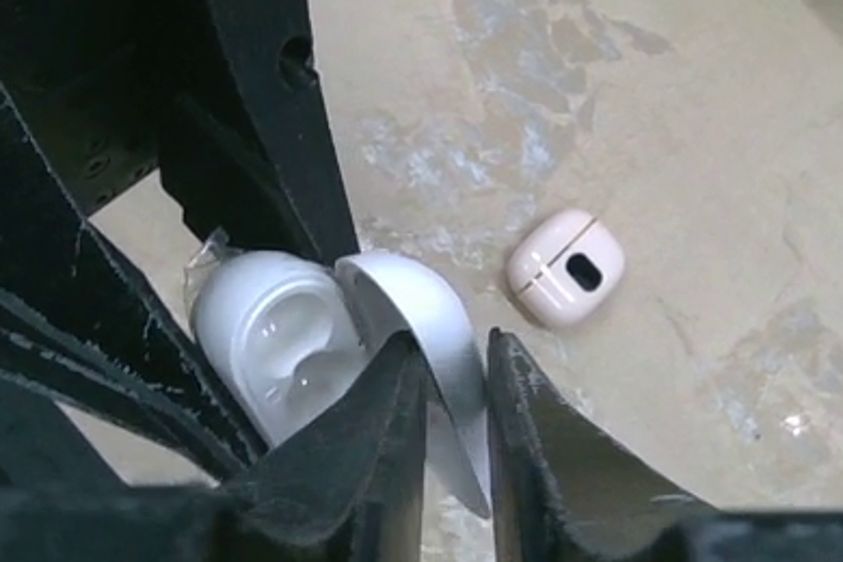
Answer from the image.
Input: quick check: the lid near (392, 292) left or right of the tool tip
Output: I'd say left.
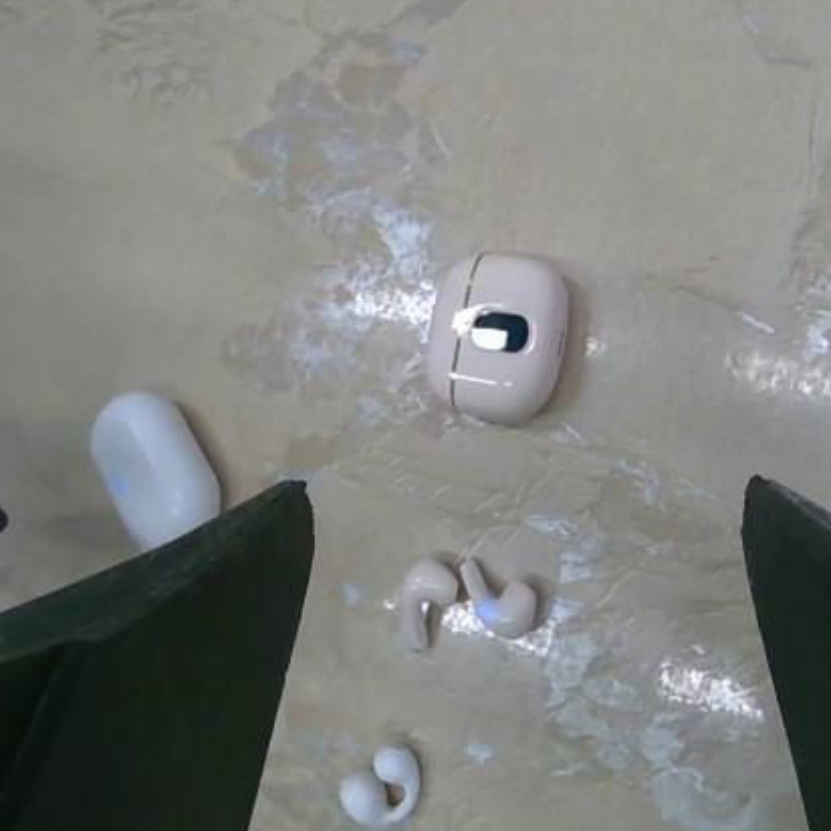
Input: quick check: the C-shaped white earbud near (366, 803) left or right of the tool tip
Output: I'd say left.
